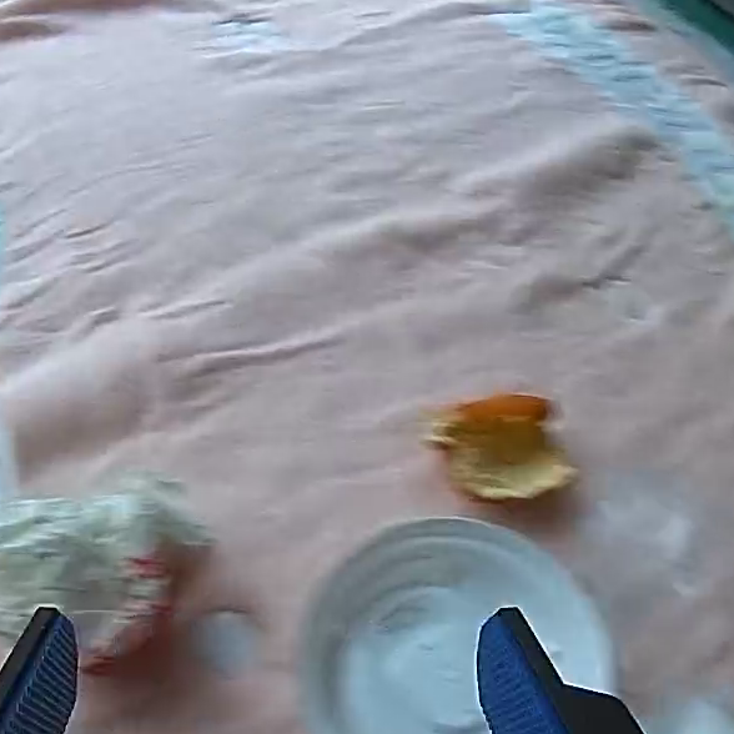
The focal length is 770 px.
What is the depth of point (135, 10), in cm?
43.6
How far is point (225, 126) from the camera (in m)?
0.368
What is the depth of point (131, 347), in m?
0.283
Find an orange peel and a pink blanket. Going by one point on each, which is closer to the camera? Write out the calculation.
Orange peel: pixel (506, 445), depth ~ 25.6 cm
Pink blanket: pixel (300, 201), depth ~ 33.8 cm
Depths: 25.6 < 33.8
Closer: orange peel
